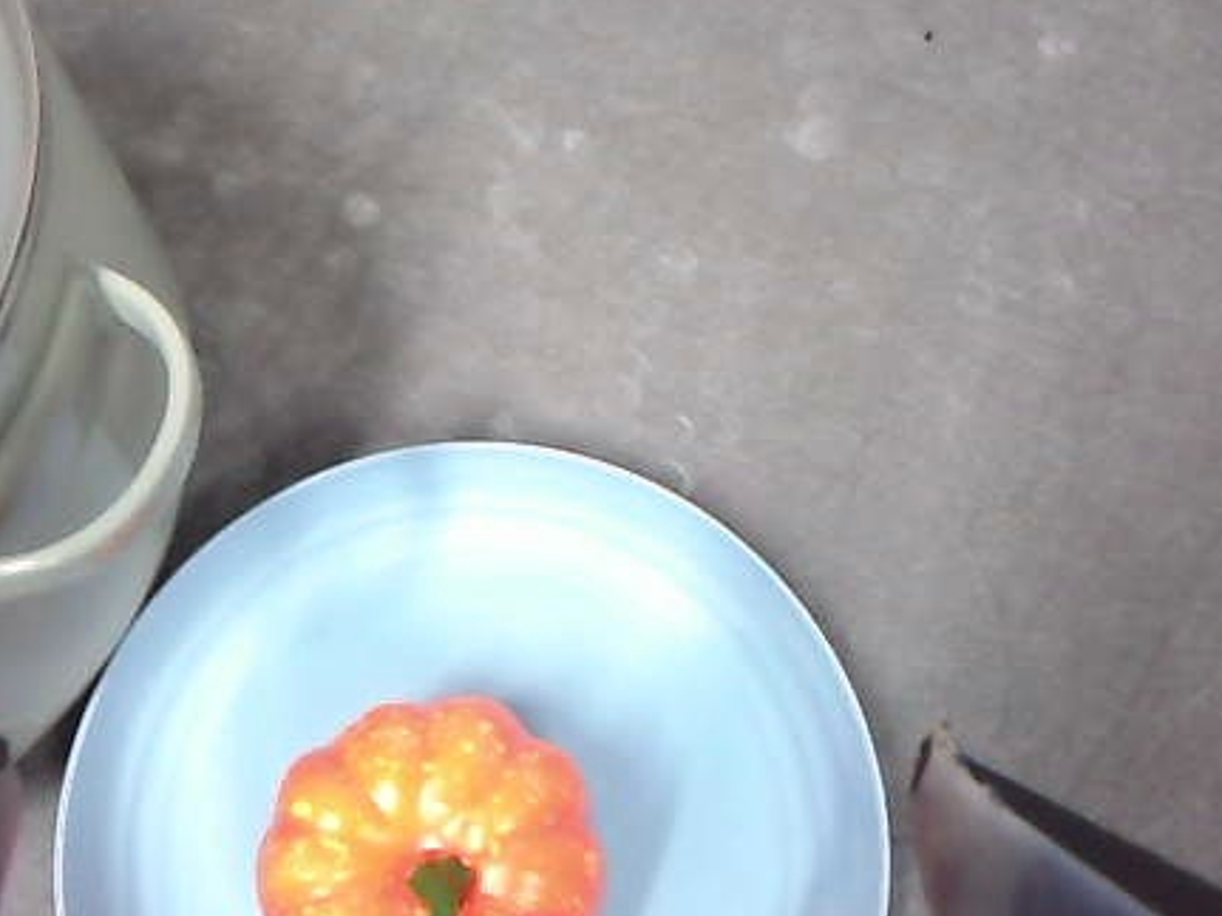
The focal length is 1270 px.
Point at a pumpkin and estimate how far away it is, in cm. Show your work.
Location: (426, 874)
Edge pixels: (258, 887), (603, 863)
Apparent size = √((603 − 258)² + (887 − 863)²) = 346 px
Actual size ≈ 7.6 cm
Distance from the camera = focal length × actual size ÷ apparent size = 1270 × 7.6 ÷ 346 = 27.9 cm
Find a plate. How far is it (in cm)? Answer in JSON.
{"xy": [676, 648], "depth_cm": 34.4}
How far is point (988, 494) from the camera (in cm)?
36.1
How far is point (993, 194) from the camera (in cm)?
39.8
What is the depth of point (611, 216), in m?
0.40
